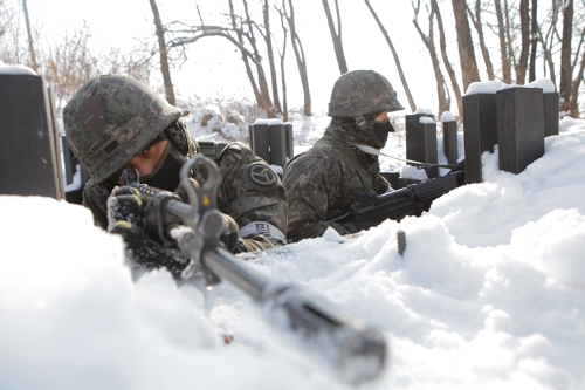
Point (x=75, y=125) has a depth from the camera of 159 centimeters.
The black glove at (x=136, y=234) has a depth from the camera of 119 centimeters.
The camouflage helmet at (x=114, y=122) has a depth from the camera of 156 centimeters.
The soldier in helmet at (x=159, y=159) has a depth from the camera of 162 centimeters.
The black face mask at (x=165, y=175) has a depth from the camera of 163 centimeters.
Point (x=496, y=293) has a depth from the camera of 111 centimeters.
